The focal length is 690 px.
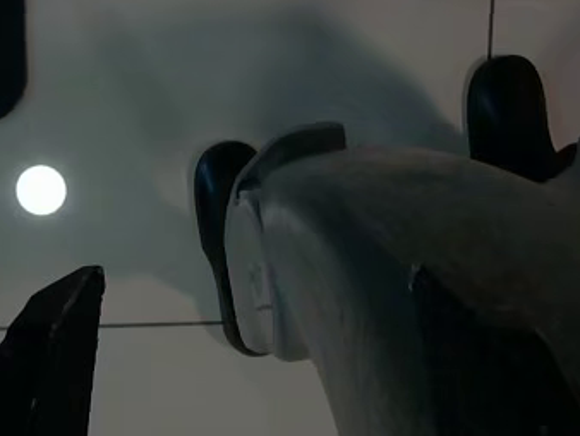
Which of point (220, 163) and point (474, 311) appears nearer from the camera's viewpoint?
point (474, 311)

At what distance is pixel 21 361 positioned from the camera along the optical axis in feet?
0.26

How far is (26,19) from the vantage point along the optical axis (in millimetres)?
522

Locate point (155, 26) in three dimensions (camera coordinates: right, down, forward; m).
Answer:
(-0.112, -0.158, 0.550)

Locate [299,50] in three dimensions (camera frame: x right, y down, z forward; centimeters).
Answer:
(0.7, -14.3, 58.5)

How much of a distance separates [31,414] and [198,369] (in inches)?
21.43

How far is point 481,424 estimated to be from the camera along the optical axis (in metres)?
0.09

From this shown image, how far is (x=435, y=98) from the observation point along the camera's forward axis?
626 millimetres

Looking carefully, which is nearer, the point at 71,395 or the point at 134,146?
the point at 71,395

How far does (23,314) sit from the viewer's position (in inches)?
3.39

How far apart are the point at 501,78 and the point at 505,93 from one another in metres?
0.01

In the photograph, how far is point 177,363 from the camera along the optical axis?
598mm

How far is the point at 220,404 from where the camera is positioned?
613 millimetres

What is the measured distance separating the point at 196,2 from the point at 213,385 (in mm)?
334

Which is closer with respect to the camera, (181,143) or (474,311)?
(474,311)

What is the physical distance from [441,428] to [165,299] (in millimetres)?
502

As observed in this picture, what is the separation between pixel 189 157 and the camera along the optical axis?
57.4 cm

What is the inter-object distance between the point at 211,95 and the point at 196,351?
225 mm

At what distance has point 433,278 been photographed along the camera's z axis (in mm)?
108

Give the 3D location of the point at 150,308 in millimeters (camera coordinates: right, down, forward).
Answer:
(-123, 79, 588)

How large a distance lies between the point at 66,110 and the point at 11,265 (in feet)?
0.46
